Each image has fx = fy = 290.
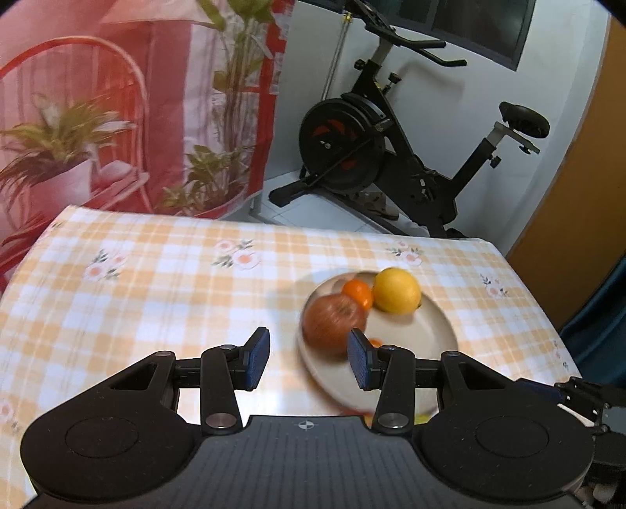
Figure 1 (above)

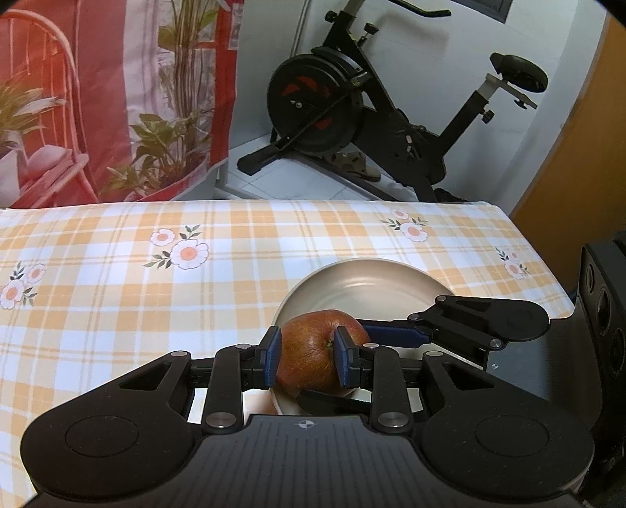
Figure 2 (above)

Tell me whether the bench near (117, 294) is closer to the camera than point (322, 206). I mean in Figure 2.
yes
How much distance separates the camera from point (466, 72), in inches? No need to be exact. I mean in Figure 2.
35 inches
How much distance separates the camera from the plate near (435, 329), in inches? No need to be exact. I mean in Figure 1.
14 inches
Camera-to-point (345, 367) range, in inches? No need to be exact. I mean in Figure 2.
4 inches
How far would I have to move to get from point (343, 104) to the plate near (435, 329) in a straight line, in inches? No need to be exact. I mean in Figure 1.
45 inches
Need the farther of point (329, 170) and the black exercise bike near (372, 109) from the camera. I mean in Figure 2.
point (329, 170)
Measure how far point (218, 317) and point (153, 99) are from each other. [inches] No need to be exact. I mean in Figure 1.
20 inches
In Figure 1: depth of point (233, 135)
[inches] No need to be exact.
31 inches
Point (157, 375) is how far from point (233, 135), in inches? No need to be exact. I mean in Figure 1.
33 inches
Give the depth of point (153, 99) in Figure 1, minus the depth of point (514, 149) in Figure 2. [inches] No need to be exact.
-19 inches
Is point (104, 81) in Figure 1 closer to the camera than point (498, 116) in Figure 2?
yes
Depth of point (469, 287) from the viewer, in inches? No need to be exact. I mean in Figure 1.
17 inches
